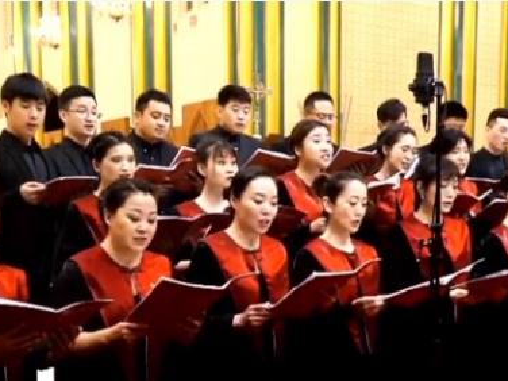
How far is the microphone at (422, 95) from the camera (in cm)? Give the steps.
Edges: (430, 52), (426, 130)
Physical size across the view ≈ 23.9 cm
Apparent size = √((430 - 426)² + (130 - 52)²) = 78 px
Focal length ≈ 890 px
Distance = focal length × physical size / apparent size = 890 × 23.9 / 78 = 272.7 cm
